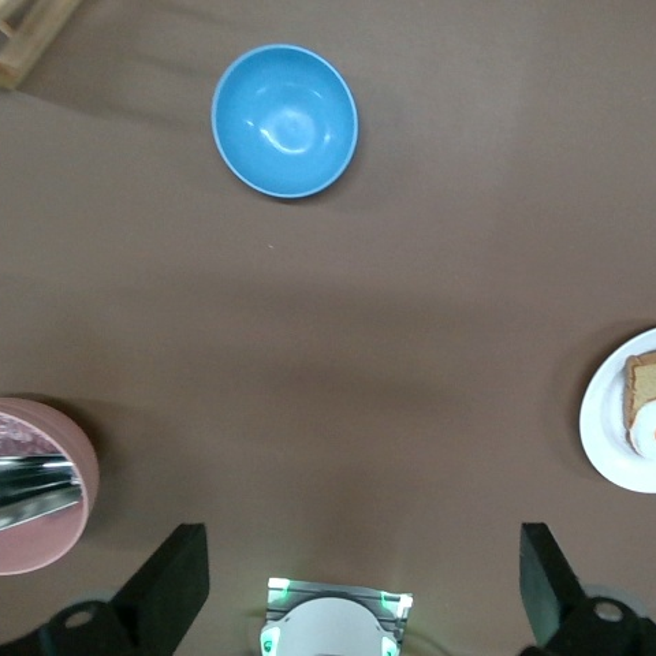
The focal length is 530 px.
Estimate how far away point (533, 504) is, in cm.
69.7
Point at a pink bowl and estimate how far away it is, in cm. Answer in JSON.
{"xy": [32, 545], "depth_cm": 59.1}
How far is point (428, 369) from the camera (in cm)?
63.3
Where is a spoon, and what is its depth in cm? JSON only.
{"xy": [4, 491], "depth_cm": 58.1}
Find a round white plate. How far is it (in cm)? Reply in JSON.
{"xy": [608, 450], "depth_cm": 66.4}
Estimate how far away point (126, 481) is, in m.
0.65
